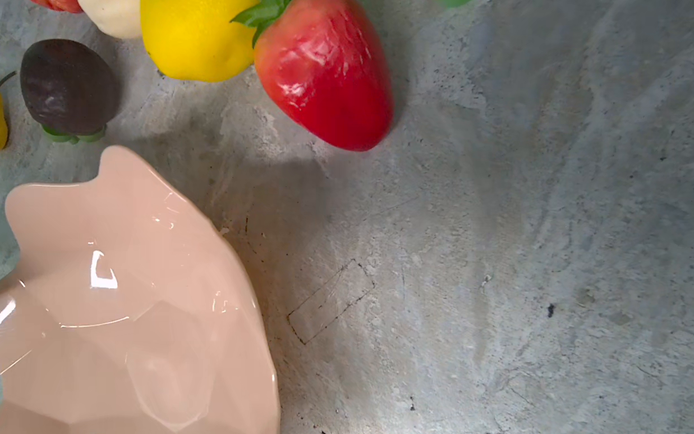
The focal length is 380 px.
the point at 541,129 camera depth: 7.1in
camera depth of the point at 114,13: 8.6in
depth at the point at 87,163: 11.4in
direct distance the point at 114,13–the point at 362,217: 7.4in
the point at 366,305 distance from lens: 8.0in
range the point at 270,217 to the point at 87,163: 7.3in
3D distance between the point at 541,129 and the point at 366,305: 4.3in
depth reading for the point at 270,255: 8.8in
